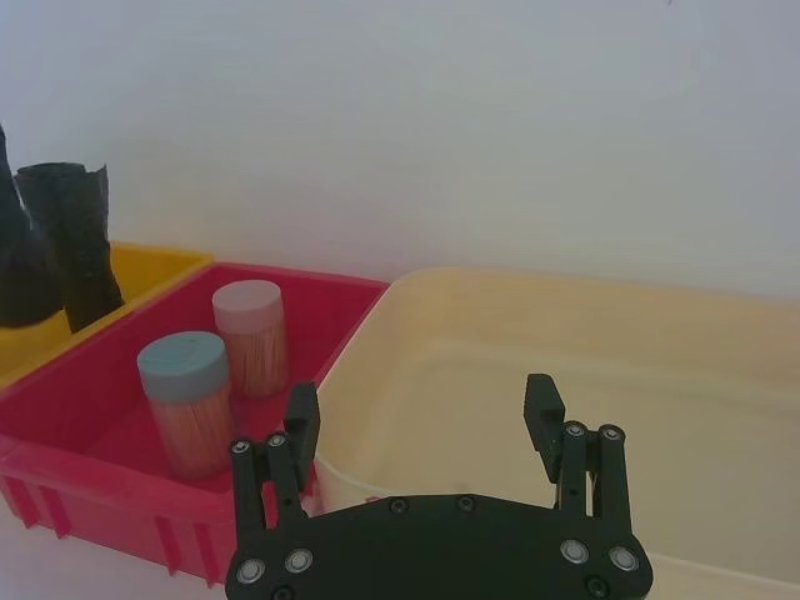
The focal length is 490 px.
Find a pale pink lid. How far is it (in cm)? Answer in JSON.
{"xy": [248, 306], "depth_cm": 34.8}
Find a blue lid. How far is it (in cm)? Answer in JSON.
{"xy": [184, 365], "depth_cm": 27.9}
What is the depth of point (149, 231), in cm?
50.8
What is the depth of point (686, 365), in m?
0.390
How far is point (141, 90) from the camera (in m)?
0.440
